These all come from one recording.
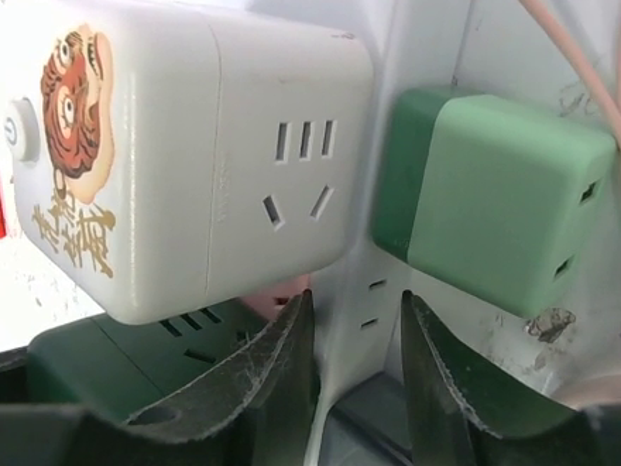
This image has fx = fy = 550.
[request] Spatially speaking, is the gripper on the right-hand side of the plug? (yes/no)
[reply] no
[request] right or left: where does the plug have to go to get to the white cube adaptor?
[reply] left
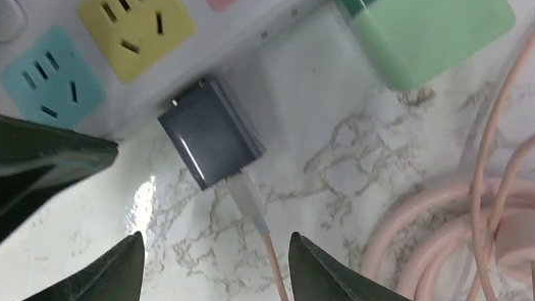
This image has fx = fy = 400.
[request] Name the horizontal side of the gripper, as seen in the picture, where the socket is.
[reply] left
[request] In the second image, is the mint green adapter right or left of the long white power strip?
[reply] right
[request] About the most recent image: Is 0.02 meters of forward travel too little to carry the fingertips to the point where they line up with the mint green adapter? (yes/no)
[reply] yes
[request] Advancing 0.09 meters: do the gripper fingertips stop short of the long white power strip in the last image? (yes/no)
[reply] no
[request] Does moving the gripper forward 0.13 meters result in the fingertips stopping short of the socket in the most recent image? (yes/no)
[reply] no
